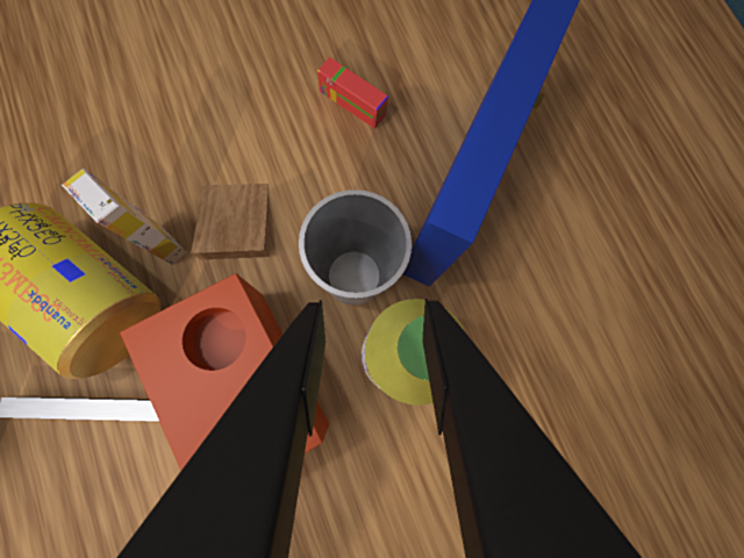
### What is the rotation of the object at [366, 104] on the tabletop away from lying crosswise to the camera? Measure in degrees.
36

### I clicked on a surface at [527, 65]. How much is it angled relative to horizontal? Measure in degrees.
0

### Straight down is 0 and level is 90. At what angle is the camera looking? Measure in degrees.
13

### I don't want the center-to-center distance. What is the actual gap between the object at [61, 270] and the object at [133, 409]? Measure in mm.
18

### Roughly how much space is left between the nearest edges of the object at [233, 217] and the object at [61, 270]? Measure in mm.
39

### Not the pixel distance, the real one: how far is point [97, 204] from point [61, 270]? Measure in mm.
56

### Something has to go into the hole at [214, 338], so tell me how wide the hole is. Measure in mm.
38

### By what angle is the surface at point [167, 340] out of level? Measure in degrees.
0

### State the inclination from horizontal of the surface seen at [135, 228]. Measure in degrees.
90

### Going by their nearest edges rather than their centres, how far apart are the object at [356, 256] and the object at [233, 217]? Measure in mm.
46

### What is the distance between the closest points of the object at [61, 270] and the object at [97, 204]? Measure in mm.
20

